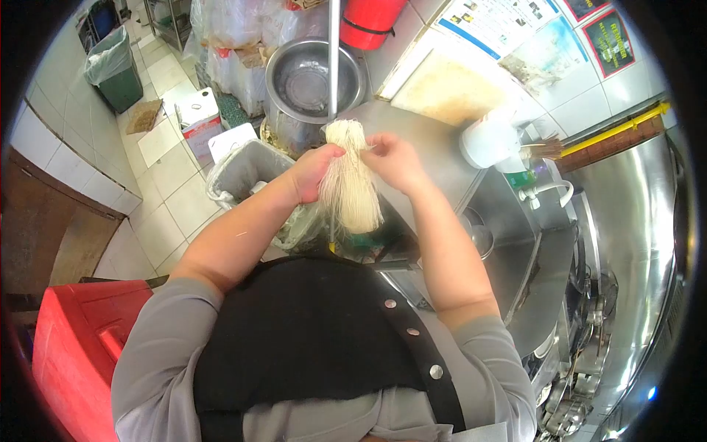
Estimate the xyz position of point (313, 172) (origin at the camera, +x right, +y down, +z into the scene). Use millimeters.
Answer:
(-51, -84, 346)

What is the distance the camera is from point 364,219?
407 millimetres

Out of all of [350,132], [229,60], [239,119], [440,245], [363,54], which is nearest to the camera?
[440,245]

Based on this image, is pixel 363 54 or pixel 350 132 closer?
pixel 350 132

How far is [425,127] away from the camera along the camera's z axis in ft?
2.12

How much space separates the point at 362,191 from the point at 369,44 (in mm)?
437

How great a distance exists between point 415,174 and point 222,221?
0.962ft

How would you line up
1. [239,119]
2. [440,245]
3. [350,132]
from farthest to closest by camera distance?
[239,119] → [350,132] → [440,245]

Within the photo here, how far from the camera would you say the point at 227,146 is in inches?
35.63

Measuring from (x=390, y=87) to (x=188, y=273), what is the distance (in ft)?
2.11

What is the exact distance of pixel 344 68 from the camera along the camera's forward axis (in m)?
0.60

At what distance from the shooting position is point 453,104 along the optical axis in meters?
0.57

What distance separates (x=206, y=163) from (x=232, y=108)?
402 millimetres

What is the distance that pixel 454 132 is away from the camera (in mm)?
678

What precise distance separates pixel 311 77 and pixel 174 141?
1.14 meters

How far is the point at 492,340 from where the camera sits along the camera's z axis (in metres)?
0.21

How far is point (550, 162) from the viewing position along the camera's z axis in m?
0.59

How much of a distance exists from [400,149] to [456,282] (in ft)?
0.74

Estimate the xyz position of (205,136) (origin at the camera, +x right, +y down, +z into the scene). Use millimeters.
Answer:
(-763, -490, 988)

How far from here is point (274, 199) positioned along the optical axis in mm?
324

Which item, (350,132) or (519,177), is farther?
(519,177)

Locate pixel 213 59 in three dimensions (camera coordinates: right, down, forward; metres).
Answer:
(-0.658, -0.827, 0.741)

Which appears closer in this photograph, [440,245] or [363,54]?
[440,245]
